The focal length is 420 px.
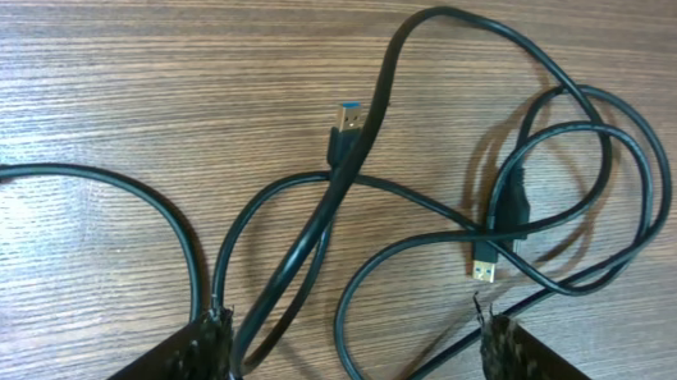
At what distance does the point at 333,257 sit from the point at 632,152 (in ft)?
0.65

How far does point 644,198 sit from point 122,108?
0.31 meters

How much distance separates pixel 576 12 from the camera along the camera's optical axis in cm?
26.0

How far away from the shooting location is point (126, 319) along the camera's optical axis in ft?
0.68

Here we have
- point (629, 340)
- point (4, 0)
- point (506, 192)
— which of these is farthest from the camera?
point (629, 340)

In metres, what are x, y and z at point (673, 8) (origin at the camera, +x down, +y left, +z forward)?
(-0.130, -0.240, 0.278)

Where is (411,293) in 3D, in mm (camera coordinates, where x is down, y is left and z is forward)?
(60, -42, 239)

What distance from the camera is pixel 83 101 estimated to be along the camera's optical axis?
0.20 metres

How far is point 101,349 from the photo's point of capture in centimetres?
20.5

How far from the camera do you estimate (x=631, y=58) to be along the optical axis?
10.65 inches

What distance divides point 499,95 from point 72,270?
0.25 m

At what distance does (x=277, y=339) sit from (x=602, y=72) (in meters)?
0.27

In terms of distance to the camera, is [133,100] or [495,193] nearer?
[133,100]

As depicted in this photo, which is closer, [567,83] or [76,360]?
[76,360]

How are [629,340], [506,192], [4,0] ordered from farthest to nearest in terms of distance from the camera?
[629,340], [506,192], [4,0]

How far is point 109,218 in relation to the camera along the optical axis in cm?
20.5

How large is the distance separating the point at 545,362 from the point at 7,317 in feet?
0.74

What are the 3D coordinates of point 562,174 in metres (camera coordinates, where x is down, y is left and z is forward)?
(-0.010, -0.145, 0.260)

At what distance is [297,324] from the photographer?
0.23 m

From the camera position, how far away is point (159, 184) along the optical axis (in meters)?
0.21

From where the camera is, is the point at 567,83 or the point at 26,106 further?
the point at 567,83

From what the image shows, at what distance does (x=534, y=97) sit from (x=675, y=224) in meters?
0.15

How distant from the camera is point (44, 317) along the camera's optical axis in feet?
0.66
